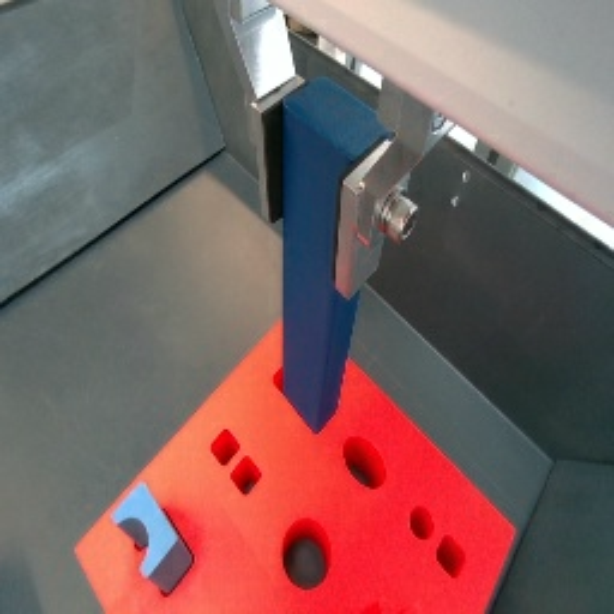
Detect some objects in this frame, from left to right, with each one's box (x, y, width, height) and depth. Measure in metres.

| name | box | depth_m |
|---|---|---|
| red board with holes | [77, 326, 436, 288] | 0.282 |
| light blue arch block | [113, 482, 79, 110] | 0.224 |

